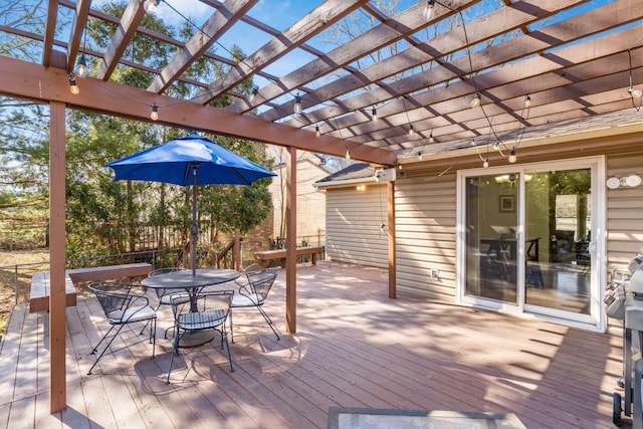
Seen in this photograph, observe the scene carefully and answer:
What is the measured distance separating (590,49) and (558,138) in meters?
1.78

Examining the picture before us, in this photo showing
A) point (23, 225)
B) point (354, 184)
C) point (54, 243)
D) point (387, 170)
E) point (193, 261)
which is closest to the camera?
point (54, 243)

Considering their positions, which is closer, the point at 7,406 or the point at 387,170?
the point at 7,406

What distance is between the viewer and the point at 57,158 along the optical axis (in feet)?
7.95

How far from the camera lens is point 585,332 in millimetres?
4023

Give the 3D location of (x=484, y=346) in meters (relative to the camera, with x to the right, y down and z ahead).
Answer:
(1.83, 1.48, 3.61)

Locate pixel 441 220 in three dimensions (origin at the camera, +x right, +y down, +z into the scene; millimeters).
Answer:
(2068, 104, 5539)

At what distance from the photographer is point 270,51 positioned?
2.37 metres

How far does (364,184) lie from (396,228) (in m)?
2.90

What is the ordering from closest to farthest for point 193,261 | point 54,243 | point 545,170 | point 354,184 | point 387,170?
1. point 54,243
2. point 193,261
3. point 545,170
4. point 387,170
5. point 354,184

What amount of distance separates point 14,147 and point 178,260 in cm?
372

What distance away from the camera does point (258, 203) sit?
9.38m

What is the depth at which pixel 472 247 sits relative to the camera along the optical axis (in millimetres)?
5137

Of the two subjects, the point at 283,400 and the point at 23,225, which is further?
the point at 23,225

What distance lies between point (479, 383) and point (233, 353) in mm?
2389

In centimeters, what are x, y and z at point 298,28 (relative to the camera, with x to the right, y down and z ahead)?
(-15, -124, 215)

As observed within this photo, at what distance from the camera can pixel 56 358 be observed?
241 cm

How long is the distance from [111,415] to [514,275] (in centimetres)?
500

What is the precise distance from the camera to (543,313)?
447 cm

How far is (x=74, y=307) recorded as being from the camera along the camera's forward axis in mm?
4934

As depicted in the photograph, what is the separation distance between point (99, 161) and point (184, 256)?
274cm

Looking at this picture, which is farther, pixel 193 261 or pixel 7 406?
pixel 193 261

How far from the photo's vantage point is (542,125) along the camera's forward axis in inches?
159
